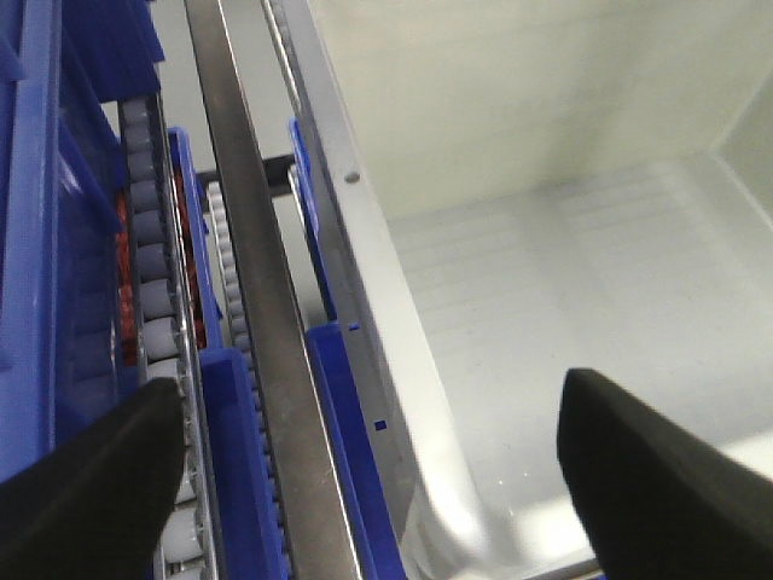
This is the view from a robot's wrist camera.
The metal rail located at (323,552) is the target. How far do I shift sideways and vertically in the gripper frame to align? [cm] 2.6 to the left; 20.9 down
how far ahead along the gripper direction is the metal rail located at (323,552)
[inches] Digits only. 6.2
